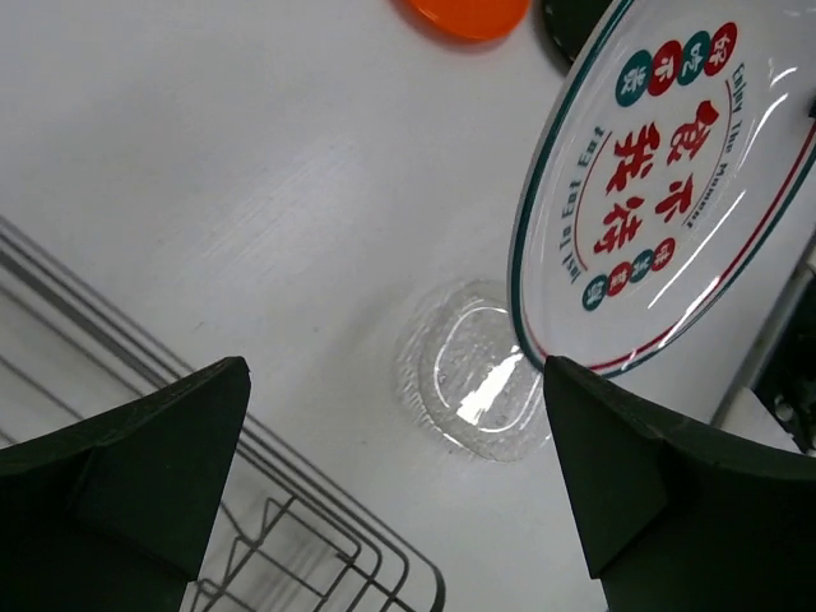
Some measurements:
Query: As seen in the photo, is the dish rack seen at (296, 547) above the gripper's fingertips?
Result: No.
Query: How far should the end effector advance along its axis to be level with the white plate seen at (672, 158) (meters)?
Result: About 0.099 m.
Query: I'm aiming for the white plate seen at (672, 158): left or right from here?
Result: For the white plate seen at (672, 158), it's right.
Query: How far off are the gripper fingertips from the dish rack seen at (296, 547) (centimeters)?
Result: The fingertips are 26.1 cm from the dish rack seen at (296, 547).
